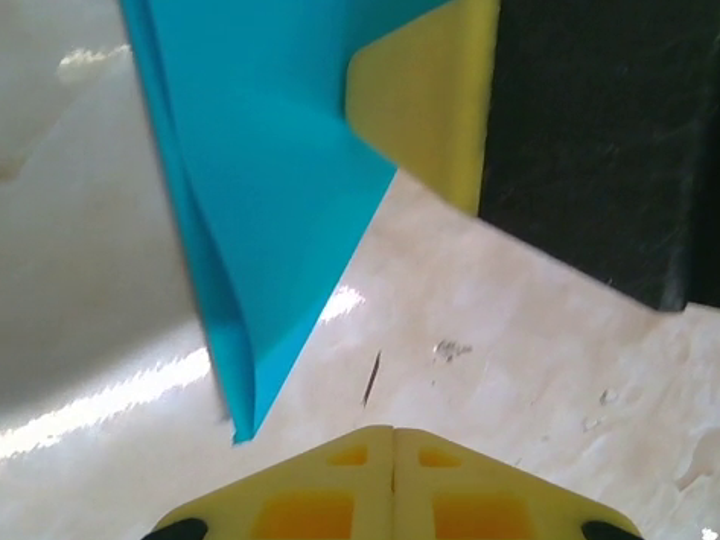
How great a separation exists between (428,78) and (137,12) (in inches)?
1.88

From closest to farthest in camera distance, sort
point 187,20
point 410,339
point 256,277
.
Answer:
point 187,20, point 256,277, point 410,339

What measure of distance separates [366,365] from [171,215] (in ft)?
0.191

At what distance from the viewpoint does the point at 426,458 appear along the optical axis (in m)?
0.081

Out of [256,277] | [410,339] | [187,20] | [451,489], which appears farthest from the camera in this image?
[410,339]

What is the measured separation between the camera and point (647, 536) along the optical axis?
253 millimetres

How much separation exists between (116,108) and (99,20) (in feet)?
0.045

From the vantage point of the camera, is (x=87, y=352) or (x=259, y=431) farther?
(x=259, y=431)

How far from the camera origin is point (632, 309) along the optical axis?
19.8 centimetres

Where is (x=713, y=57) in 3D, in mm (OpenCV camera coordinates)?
(46, -28, 74)

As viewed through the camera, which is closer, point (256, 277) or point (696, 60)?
point (696, 60)

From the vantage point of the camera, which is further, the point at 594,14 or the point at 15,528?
the point at 15,528

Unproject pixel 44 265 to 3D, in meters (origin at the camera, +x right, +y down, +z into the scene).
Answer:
(-0.051, -0.001, 0.100)

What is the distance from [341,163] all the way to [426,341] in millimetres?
52

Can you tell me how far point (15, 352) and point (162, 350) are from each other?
24mm

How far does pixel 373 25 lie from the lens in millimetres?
118

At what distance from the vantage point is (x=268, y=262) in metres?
0.120

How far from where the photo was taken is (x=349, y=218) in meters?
0.127

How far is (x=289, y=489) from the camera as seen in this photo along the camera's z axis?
0.072m

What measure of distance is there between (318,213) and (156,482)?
0.205ft

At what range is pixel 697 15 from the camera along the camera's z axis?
0.242 ft

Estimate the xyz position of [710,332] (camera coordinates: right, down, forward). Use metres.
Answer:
(0.141, 0.025, 0.234)

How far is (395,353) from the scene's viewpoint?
14.5cm
